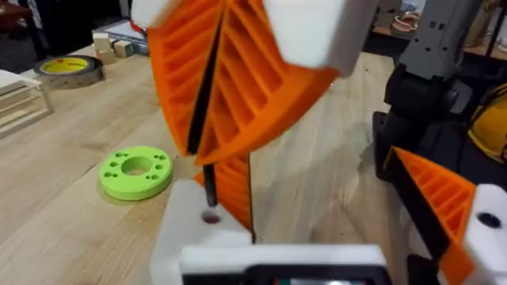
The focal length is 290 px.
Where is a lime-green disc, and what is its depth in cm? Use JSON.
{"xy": [136, 169], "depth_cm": 39.3}
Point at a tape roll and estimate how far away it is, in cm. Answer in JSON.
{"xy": [67, 71], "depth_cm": 57.5}
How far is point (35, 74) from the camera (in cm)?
54.0
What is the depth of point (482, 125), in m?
1.318
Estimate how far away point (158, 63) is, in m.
0.140
